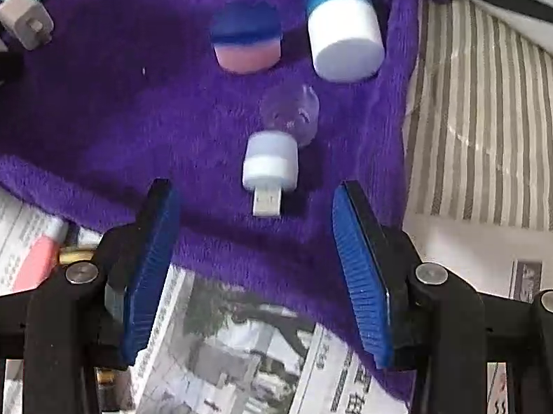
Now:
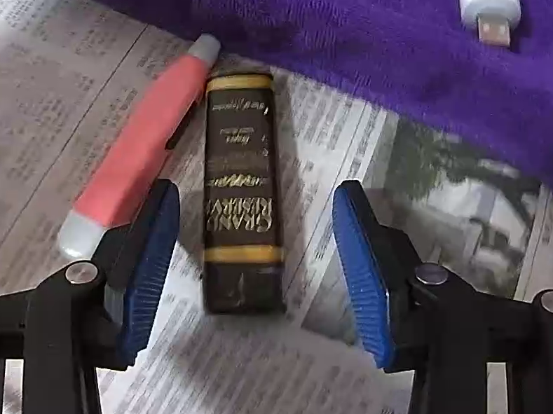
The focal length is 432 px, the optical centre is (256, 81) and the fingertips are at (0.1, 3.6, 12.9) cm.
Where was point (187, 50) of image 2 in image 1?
[47, 228]
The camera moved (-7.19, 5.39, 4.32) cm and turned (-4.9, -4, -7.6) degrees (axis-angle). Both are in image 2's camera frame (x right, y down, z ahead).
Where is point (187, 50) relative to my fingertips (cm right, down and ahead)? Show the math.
Match in image 1: (47, 228)
Lens distortion: too large to triangulate
Depth by eye ≈ 16.2 cm
Right of the camera = (x − centre x) × depth / focal length = (187 − 256) × 16.2 / 432 = -2.6 cm
Down from the camera = (y − centre y) × depth / focal length = (50 − 81) × 16.2 / 432 = -1.2 cm
From the fingertips = (right, down, depth) − fingertips = (-2.6, -1.2, 16.2) − (0.1, 3.6, 12.9) = (-2.7, -4.8, 3.3) cm
Would the fingertips close on that exact spot? no
